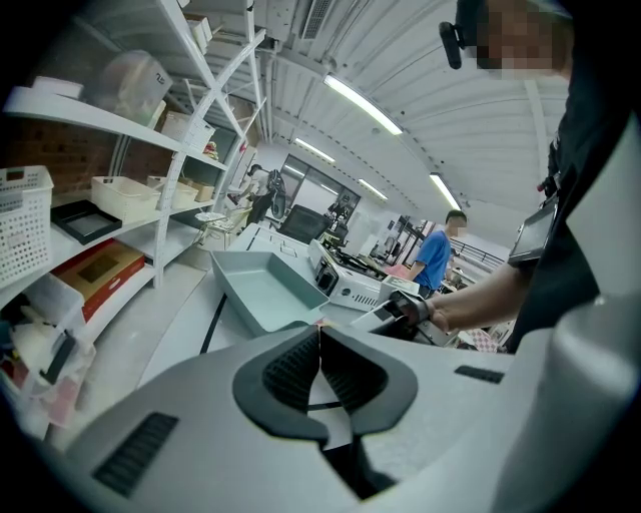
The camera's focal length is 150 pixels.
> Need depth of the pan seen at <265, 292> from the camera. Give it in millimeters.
286 mm or so.
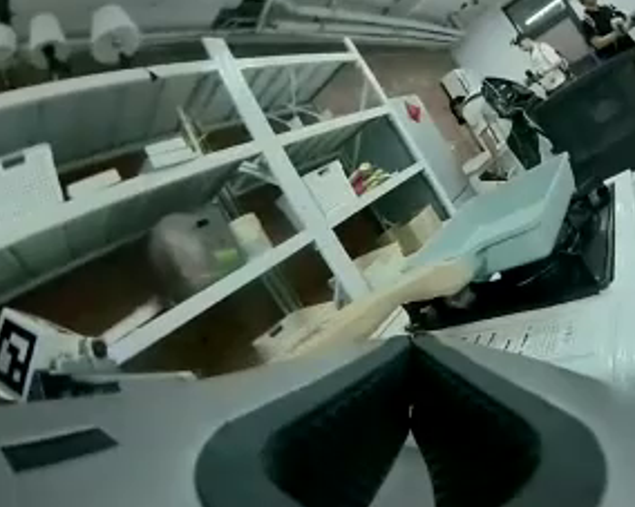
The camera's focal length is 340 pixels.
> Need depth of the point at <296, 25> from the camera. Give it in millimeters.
2280 mm or so.
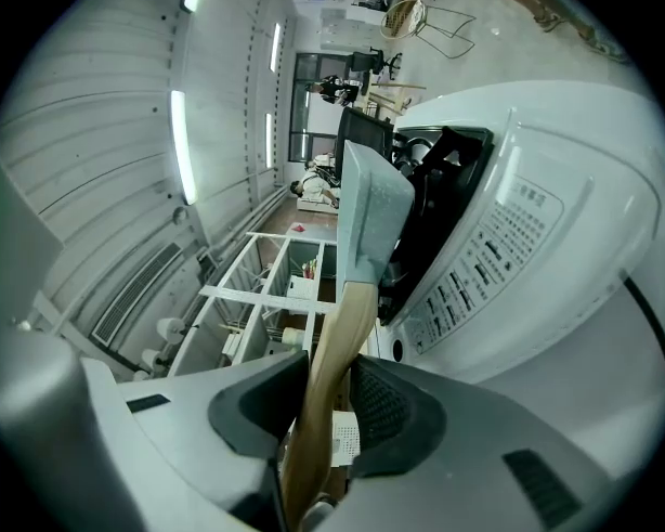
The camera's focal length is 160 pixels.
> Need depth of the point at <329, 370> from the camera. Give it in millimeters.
83 mm or so.
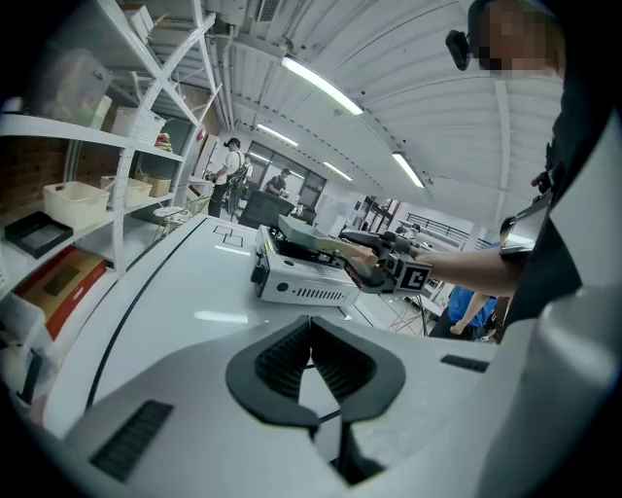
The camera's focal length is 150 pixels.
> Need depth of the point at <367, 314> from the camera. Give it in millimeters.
403 mm or so.
